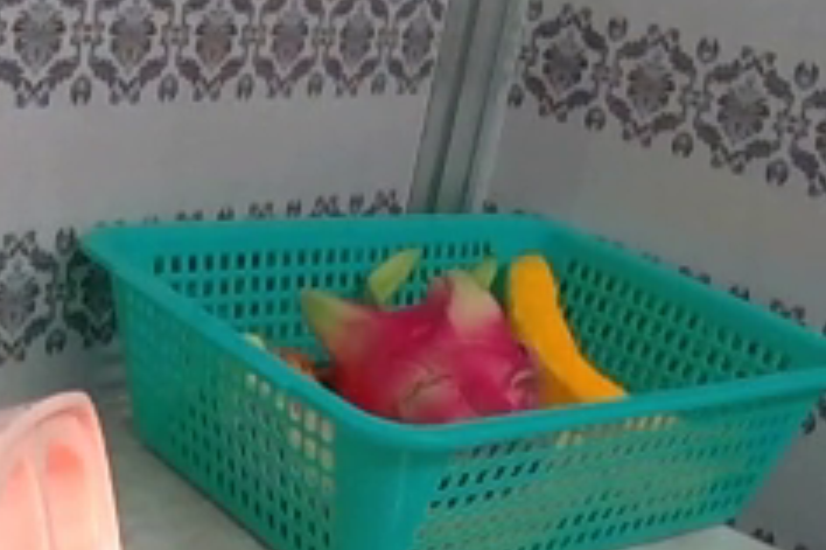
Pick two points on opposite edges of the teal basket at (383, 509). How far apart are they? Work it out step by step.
Actual size: about 34.2 cm
Edge pixels: (134, 409), (810, 409)
Size in the image = 810 - 134 = 676 px
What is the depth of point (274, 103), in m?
0.79
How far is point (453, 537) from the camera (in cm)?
59.7
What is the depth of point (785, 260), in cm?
79.1
